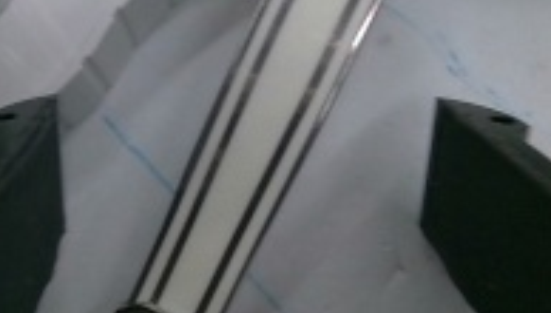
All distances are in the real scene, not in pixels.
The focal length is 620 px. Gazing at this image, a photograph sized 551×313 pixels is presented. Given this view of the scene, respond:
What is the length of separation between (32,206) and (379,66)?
0.221 feet

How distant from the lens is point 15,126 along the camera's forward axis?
0.258 ft

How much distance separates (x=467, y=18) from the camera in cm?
11.9

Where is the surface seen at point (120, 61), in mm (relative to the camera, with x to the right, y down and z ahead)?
(-28, -17, 108)

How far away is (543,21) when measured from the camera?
0.394 feet

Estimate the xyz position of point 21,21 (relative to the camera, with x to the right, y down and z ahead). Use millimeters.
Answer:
(-43, -23, 99)

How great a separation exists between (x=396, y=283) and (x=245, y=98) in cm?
4.2

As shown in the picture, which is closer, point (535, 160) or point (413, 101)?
point (535, 160)

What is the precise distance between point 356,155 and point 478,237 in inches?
1.26

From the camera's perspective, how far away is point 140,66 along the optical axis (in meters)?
0.112

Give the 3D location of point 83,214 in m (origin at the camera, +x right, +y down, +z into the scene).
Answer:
(-0.034, 0.010, 0.107)

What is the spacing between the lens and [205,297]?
0.095m

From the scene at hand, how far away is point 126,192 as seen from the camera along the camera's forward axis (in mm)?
108

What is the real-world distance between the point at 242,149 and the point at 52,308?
0.044 meters

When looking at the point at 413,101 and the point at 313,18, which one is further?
the point at 413,101

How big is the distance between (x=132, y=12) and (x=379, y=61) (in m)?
0.046

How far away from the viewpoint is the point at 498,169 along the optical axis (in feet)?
0.263

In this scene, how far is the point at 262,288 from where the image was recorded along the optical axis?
107mm

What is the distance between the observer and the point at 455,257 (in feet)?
0.298

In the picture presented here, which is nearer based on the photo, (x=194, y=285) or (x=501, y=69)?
(x=194, y=285)
